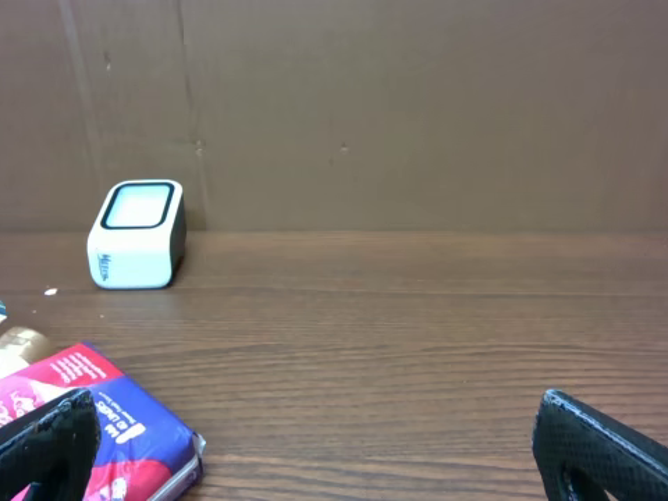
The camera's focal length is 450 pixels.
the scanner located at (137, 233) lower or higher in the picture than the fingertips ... higher
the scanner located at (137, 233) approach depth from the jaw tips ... 380 millimeters
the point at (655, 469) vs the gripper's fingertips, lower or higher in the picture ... lower
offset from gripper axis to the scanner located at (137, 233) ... left by 194 millimeters; down by 117 millimeters
